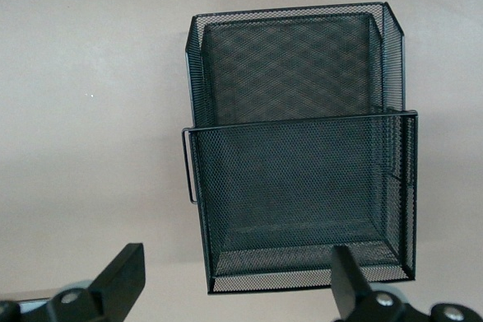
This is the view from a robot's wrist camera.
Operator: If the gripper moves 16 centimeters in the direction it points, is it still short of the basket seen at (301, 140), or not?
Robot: Yes
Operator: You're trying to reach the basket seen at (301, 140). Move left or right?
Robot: For the basket seen at (301, 140), it's right.
